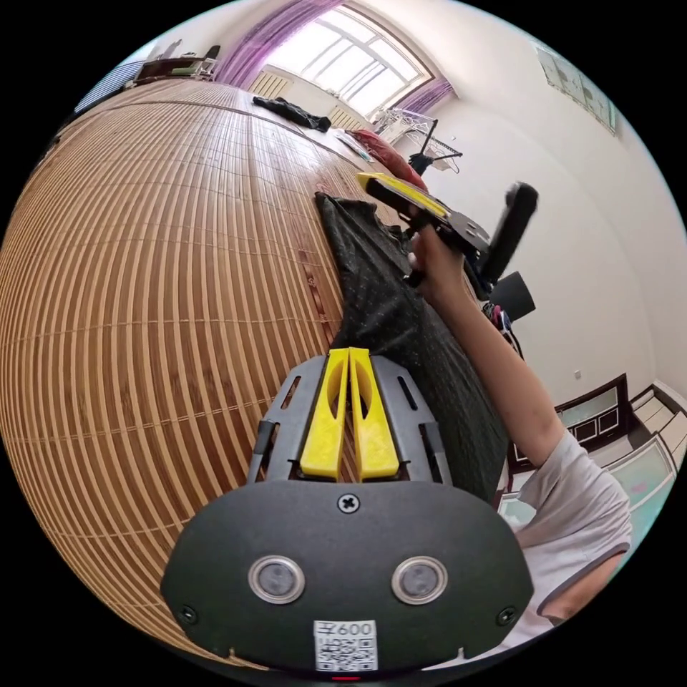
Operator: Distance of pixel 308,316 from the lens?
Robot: Approximately 8.6 in.
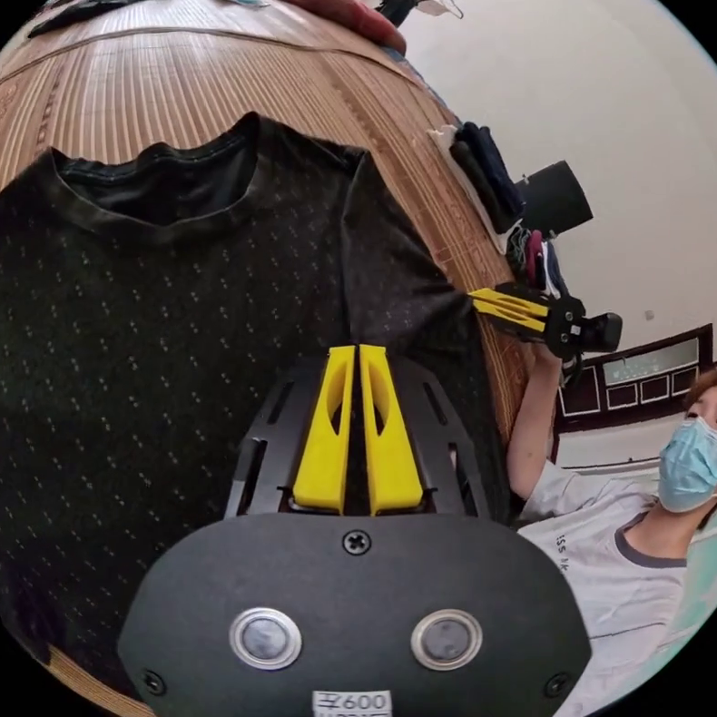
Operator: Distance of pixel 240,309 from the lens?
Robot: Approximately 6.5 in.
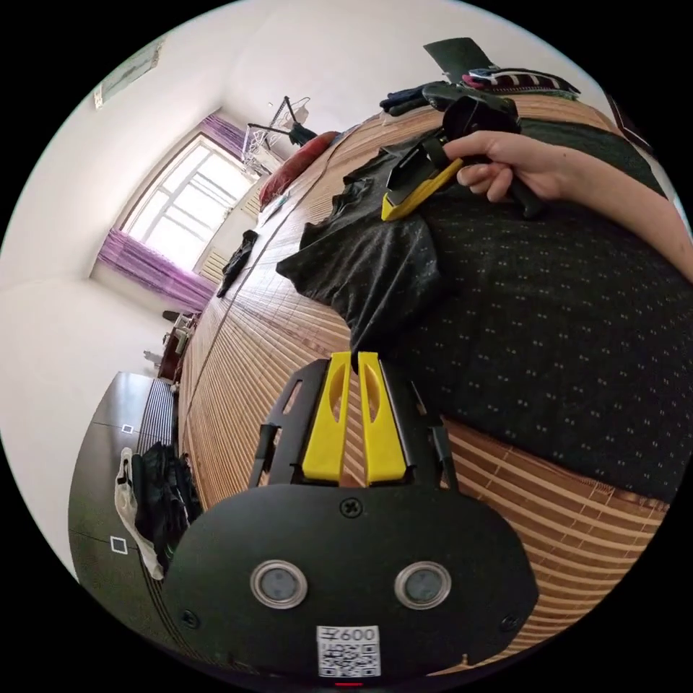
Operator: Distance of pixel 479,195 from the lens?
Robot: Approximately 7.3 in.
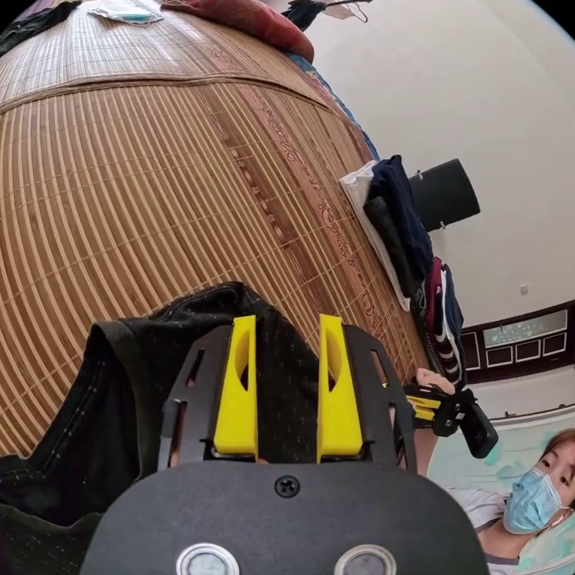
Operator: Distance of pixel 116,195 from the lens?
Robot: Approximately 7.3 in.
